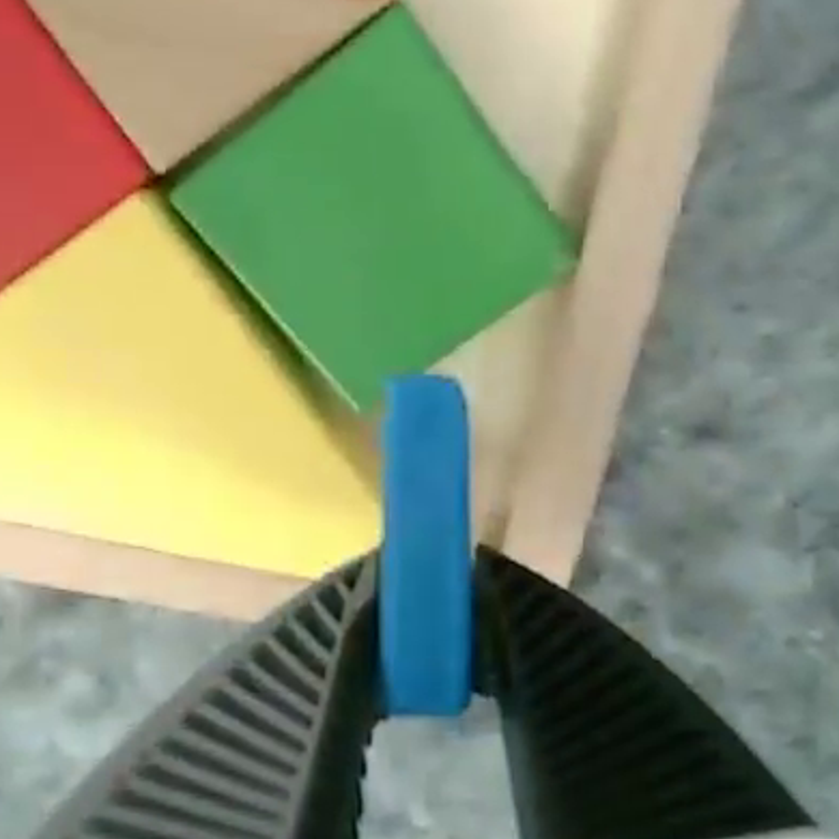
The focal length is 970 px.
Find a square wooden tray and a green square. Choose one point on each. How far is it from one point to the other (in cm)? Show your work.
Square wooden tray: pixel (603, 117), depth ≈ 11.9 cm
Green square: pixel (368, 209), depth ≈ 12.0 cm
Gap in the image plane ≈ 3.1 cm
Depth gap = 12.0 - 11.9 = 0.1 cm
Straight-line distance = sqrt(gap in the image plane^2 + depth gap^2) = sqrt(3.1^2 + 0.1^2) = 3.1 cm
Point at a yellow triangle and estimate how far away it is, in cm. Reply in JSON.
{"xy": [110, 403], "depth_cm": 13.2}
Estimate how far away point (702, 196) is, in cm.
12.7
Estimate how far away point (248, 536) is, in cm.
14.1
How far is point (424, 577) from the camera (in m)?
0.11
